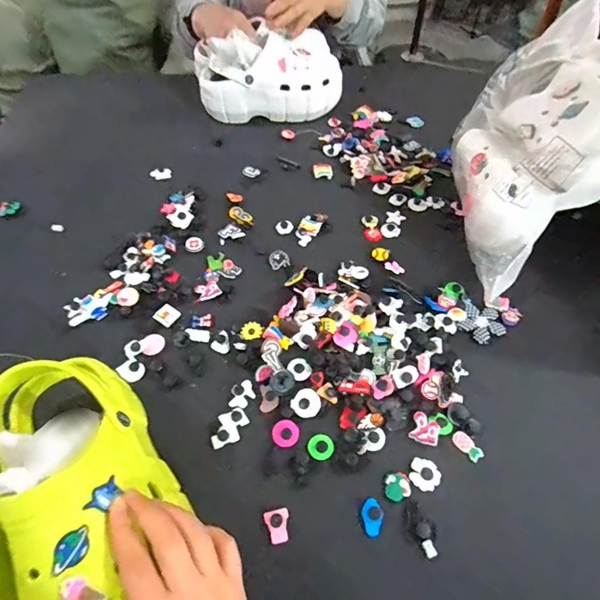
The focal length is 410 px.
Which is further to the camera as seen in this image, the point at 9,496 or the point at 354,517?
the point at 354,517

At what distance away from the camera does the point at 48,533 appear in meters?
0.277

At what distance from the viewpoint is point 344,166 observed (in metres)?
0.675

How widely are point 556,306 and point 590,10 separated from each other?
38.6 centimetres

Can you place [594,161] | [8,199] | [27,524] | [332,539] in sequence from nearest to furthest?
[27,524] → [332,539] → [594,161] → [8,199]

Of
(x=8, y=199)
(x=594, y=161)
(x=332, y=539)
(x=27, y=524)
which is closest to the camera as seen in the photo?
(x=27, y=524)

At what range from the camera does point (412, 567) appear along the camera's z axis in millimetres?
351

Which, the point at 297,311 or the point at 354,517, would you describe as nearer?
the point at 354,517

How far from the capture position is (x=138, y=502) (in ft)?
0.992

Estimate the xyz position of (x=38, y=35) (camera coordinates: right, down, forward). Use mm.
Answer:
(-1332, -1347, 2106)

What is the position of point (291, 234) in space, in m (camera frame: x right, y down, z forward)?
(-0.012, -0.094, 0.589)

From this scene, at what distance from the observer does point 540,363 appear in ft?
1.544

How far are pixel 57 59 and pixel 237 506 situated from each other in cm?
246.6

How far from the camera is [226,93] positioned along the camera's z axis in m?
0.720

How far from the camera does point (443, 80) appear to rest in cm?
95.7

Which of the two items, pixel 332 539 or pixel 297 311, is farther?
pixel 297 311

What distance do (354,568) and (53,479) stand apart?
0.247 metres

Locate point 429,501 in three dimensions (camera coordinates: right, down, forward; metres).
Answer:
(0.119, 0.185, 0.379)

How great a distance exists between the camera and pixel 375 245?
0.577m

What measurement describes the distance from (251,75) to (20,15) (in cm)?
202.6

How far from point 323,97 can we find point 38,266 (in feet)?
1.775

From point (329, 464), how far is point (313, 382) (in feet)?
0.281

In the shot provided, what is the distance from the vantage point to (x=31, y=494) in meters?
0.275
